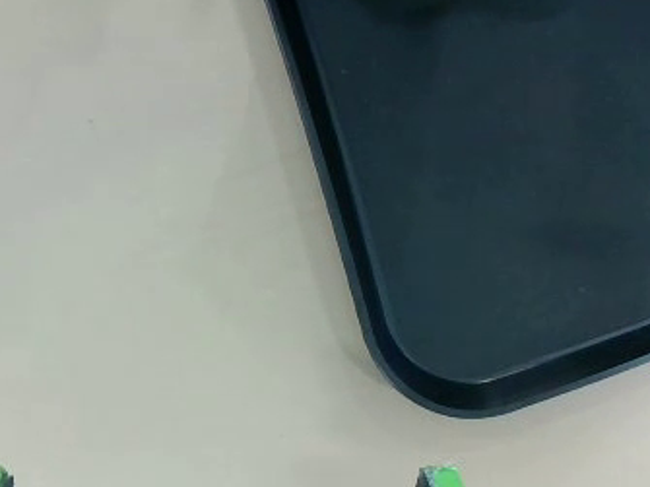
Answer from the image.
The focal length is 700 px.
estimated depth of the tray @ <567, 165> = 0.333 meters
estimated depth of the point at <278, 303> = 0.324 meters
estimated depth of the point at <633, 32> = 0.331 meters
